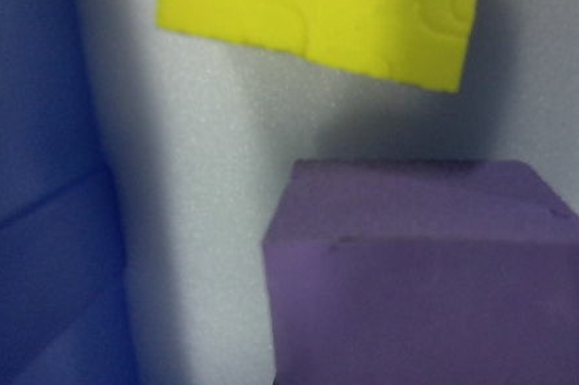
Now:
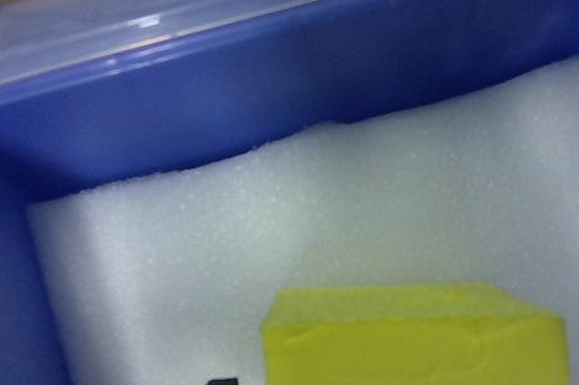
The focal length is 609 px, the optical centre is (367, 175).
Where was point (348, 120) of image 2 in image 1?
out of view
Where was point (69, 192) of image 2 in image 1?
out of view
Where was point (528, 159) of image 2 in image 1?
out of view
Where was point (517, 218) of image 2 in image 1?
out of view
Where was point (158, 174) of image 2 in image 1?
out of view
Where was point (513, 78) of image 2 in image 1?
out of view
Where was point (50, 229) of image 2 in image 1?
out of view
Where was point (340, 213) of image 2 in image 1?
out of view
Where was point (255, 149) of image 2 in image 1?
out of view
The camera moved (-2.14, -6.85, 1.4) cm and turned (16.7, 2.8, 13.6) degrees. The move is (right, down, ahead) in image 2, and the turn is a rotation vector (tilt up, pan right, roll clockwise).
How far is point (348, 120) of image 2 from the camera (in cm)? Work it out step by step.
Match in image 1: out of view, so can't triangulate
Depth by eye: about 18.2 cm
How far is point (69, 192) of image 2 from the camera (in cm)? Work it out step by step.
Match in image 1: out of view, so can't triangulate
Depth by eye: about 17.4 cm
